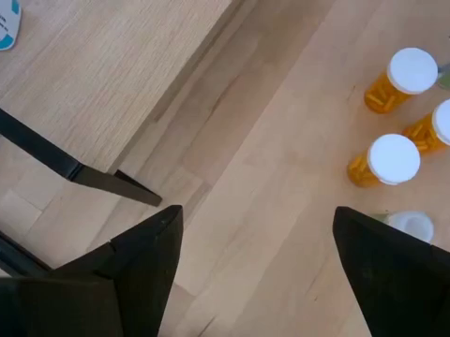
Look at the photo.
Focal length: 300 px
Please give the horizontal and the vertical move that line up the jaws with the tiny bottle near [408, 79].
1. 151 millimetres to the right; 42 millimetres up 2. 151 millimetres to the right; 42 millimetres down 3. 151 millimetres to the left; 42 millimetres down 4. 151 millimetres to the left; 42 millimetres up
1
how far do I still have to push forward to be even with the white cap near [393, 153]
1. 75 millimetres 2. 664 millimetres 3. 321 millimetres 4. 156 millimetres
4
left or right of the gripper, the white cap near [393, 153]?
1. right 2. left
1
if the hand moves 100 millimetres straight ahead, does it still fall short of the tiny bottle near [408, 79]
1. Yes 2. No
1
